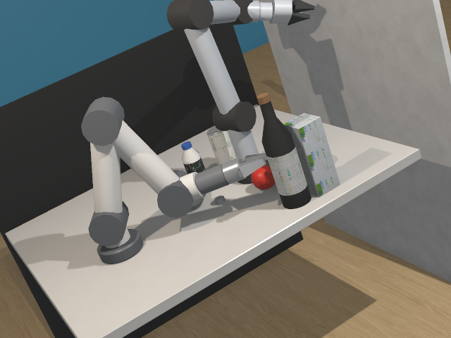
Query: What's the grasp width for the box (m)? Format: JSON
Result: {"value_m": 0.08}
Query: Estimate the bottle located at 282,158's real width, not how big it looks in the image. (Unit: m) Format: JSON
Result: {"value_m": 0.07}
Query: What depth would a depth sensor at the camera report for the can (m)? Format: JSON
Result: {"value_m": 2.17}
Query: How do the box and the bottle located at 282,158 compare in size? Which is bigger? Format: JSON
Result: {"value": "bottle"}
